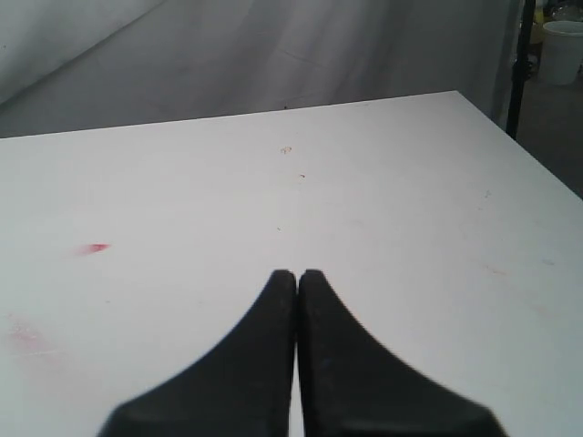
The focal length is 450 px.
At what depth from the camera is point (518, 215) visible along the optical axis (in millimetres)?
427

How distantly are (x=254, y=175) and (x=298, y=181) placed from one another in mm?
55

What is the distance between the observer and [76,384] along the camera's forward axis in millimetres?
308

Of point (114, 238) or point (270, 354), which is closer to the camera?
point (270, 354)

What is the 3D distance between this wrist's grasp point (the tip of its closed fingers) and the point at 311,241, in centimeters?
29.7

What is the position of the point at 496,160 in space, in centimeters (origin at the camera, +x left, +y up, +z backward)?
(-23.3, 4.5, -51.3)

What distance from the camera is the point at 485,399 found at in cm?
28.2

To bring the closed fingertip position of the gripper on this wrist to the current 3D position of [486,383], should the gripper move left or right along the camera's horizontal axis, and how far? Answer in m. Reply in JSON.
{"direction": "right", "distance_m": 0.124}

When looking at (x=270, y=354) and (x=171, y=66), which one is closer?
(x=270, y=354)

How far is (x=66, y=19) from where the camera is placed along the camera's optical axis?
0.828m

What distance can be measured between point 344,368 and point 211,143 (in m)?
0.554

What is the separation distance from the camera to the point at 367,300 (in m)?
0.353

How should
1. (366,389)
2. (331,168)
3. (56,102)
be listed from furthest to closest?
(56,102), (331,168), (366,389)

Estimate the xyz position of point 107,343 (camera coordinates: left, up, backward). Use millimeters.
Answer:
(135, -106, -336)

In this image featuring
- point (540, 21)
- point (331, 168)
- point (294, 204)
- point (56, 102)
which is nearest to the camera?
point (294, 204)

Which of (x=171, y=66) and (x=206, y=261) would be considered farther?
(x=171, y=66)

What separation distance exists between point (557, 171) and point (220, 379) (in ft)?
6.625

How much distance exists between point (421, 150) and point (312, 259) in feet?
0.760

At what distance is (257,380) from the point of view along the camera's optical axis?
0.214 ft

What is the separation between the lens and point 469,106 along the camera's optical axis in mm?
641

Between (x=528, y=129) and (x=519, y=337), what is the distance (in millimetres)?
2044

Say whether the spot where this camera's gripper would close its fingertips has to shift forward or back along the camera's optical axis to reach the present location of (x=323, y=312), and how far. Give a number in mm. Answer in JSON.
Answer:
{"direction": "back", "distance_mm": 28}

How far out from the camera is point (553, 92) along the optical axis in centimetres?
242.1

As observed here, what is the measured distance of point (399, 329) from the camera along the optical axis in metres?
0.329

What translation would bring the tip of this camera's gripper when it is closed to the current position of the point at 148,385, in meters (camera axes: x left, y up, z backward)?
(0.097, -0.091, -0.184)

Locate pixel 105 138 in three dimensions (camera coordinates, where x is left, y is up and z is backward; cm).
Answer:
(26.0, 8.6, -63.5)

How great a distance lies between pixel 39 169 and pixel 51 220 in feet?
0.429
